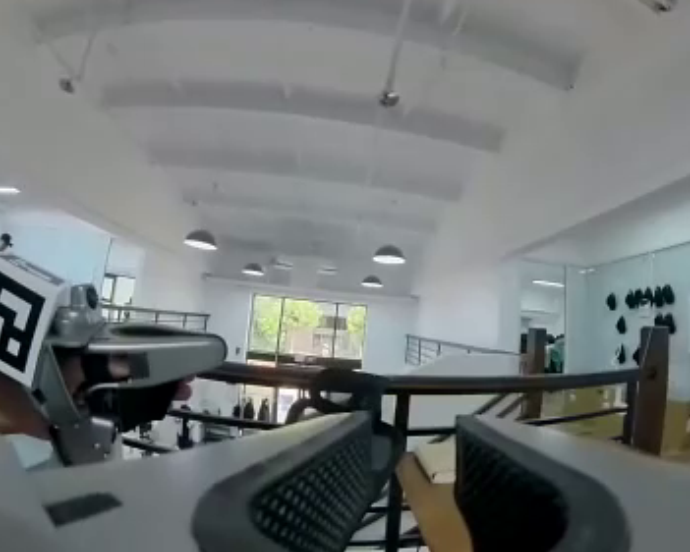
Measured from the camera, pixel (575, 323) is 3604 millimetres away.
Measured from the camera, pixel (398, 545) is 1079 millimetres away.
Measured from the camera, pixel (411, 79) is 2702 millimetres away.
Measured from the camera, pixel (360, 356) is 6034 millimetres away.
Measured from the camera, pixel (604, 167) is 1613 millimetres away.
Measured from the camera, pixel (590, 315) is 3534 millimetres away.
